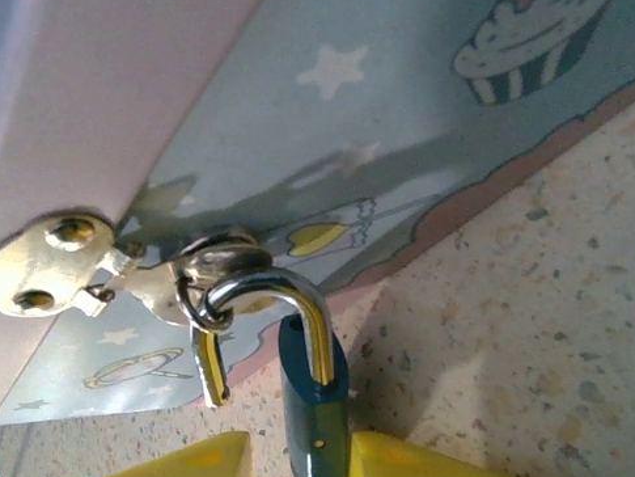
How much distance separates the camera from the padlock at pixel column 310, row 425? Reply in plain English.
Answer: It's about 8.8 cm away.
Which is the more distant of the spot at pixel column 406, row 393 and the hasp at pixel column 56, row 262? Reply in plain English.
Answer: My answer is the spot at pixel column 406, row 393.
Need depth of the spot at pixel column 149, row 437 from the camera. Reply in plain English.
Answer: 17.4 cm or so.
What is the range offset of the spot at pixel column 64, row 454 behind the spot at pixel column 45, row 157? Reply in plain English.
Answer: By about 19.1 cm.
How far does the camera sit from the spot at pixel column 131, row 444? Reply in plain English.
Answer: The spot at pixel column 131, row 444 sits about 18.4 cm away.
